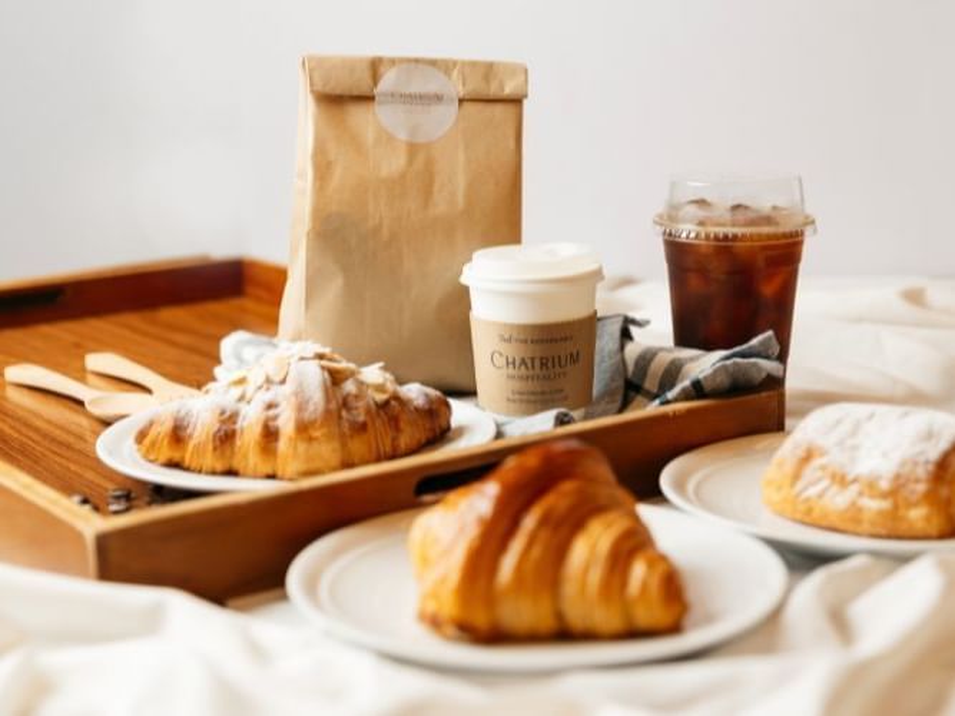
[request] How far apart are the white coffee cup @ (x=533, y=325) and the baked pastry @ (x=294, y=417) in real space, point to point? Reply in plain English.
[reply] Approximately 0.6 feet.
[request] what depth is the black and white checkered napkin @ (x=656, y=375) at
Reply in plain English.
[reply] The black and white checkered napkin @ (x=656, y=375) sits about 4.6 feet away.
[request] What distance is the baked pastry @ (x=294, y=417) from the camera at? Reply in plain English.
[reply] 4.1 feet, roughly.
[request] which is nearer, the clear plastic cup @ (x=733, y=258) or the round white plate @ (x=388, y=622)
Reply in plain English.
[reply] The round white plate, by the look of it.
[request] How far away does the brown paper bag @ (x=400, y=206) sit from the point where this was shot? Reply in plain English.
[reply] The depth is 4.8 feet.
[request] Am I right that the surface at (x=447, y=546) is closer to the camera than the white coffee cup @ (x=533, y=325), or not?
[reply] Yes.
